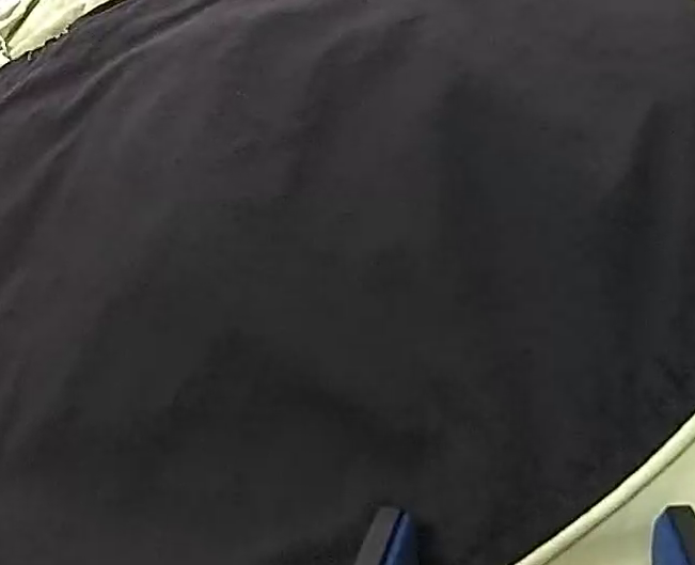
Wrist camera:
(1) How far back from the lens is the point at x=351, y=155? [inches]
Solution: 6.5 inches
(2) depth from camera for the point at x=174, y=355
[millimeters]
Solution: 159 millimeters
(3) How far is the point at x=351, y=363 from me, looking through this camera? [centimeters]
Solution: 14.0 centimeters
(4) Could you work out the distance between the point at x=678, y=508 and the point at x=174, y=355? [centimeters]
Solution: 11.9 centimeters
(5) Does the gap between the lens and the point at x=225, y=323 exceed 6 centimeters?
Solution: yes
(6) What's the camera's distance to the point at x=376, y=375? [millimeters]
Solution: 137 millimeters
